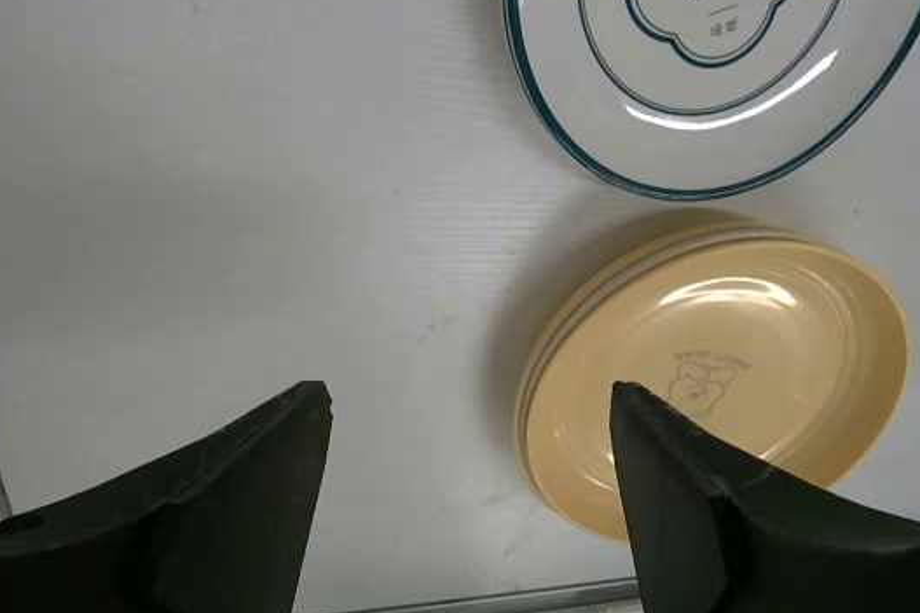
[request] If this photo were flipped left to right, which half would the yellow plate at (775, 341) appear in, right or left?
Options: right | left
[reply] left
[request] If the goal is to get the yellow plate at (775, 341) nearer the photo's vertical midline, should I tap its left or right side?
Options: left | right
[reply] right
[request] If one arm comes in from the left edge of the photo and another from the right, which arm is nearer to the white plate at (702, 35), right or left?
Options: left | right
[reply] right
